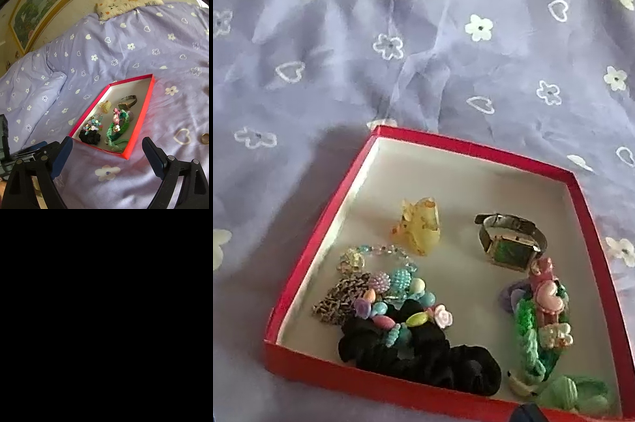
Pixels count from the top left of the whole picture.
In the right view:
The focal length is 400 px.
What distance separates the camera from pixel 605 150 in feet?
1.818

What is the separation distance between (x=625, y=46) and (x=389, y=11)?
1.270 ft

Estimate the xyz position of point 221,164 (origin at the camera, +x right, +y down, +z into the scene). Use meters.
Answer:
(-0.168, -0.046, 0.312)

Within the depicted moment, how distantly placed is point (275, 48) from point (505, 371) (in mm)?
468

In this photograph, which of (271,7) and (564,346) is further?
(271,7)

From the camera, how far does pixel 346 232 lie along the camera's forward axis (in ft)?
0.977

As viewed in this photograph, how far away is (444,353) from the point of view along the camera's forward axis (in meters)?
0.203

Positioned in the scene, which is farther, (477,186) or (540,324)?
(477,186)

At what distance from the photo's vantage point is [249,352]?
188mm

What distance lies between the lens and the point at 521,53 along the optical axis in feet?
1.896

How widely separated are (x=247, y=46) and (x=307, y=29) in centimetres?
8.2

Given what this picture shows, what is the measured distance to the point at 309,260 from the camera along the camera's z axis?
243mm

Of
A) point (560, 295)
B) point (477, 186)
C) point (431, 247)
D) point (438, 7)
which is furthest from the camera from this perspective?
point (438, 7)

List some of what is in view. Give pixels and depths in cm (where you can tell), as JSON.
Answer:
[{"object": "black scrunchie", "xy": [425, 358], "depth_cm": 19.2}, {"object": "yellow clip", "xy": [418, 224], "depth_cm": 29.3}, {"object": "red box", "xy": [608, 285], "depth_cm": 27.3}, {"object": "watch", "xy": [511, 240], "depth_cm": 29.5}, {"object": "bead bracelet", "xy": [386, 294]}]

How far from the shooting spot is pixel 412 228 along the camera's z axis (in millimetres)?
296

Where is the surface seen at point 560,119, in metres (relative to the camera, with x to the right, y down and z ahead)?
(0.202, -0.141, 0.565)

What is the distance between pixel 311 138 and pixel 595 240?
0.276 meters

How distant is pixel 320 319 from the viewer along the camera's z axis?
223 mm
